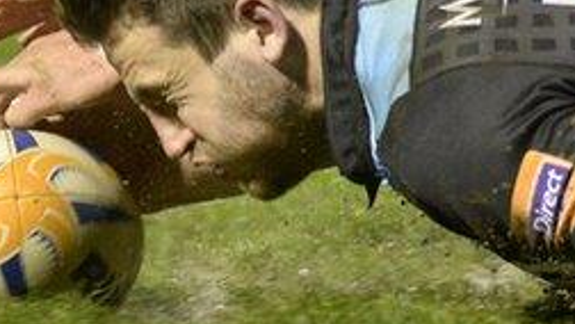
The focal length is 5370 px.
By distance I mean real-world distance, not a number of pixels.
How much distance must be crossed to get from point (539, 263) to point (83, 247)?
1.54 metres

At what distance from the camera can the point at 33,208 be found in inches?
499

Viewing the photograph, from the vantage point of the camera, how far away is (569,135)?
11.1 m

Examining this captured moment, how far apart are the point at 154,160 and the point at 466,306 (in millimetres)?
1409

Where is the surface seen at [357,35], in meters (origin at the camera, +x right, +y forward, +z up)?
(0.15, 11.91, 0.28)

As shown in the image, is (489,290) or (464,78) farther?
(489,290)

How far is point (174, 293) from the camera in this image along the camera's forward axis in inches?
554

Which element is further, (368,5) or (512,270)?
(512,270)

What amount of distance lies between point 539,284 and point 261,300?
42.9 inches

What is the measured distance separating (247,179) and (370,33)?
3.42 feet

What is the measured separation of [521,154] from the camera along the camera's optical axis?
11073 mm

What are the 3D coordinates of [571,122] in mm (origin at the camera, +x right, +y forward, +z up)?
(590, 11134, 83)

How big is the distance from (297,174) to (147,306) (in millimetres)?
975

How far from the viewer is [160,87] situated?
12575 mm

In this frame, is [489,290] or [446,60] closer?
[446,60]

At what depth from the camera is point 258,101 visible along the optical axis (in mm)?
12330

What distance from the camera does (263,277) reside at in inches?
570

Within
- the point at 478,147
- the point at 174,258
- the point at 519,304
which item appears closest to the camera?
the point at 478,147

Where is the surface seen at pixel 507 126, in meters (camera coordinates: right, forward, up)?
(0.46, 11.14, 0.07)

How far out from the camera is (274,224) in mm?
16470

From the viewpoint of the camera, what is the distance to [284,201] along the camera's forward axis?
17.5 meters

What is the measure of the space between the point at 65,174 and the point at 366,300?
789mm

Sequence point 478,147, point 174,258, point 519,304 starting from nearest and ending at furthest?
1. point 478,147
2. point 519,304
3. point 174,258
